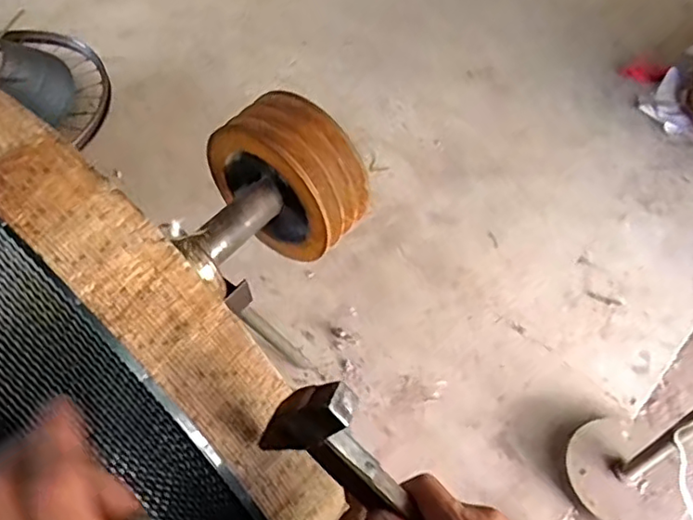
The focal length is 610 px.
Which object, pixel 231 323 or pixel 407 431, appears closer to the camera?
pixel 231 323

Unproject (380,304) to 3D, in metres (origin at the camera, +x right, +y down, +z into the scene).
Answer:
(0.060, 0.082, 1.127)

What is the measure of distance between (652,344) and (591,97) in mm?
634

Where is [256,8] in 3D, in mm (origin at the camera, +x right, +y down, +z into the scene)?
(-265, -725, 1767)

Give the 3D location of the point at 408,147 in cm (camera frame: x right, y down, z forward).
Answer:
(13.6, -25.4, 140.2)

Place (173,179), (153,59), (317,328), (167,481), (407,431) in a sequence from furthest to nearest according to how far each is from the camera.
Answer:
(153,59) → (173,179) → (317,328) → (407,431) → (167,481)

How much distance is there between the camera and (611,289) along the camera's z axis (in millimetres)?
1145

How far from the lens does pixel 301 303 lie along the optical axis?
3.766 ft

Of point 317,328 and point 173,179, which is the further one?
point 173,179

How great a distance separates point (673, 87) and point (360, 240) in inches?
31.44

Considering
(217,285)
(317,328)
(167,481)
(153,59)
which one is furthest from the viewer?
(153,59)

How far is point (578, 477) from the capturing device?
909 millimetres

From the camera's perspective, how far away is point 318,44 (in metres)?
1.693

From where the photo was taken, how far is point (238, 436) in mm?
392

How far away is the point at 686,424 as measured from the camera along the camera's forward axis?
0.742 meters

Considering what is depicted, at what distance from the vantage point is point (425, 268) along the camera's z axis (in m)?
1.168

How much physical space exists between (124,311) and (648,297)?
1017 mm

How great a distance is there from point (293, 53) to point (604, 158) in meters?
0.837

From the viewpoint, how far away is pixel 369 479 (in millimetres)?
364

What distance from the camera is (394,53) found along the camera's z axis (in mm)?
1682

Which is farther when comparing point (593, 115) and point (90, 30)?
point (90, 30)

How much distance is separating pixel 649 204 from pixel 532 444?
563 mm

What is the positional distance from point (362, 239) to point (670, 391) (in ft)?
1.917
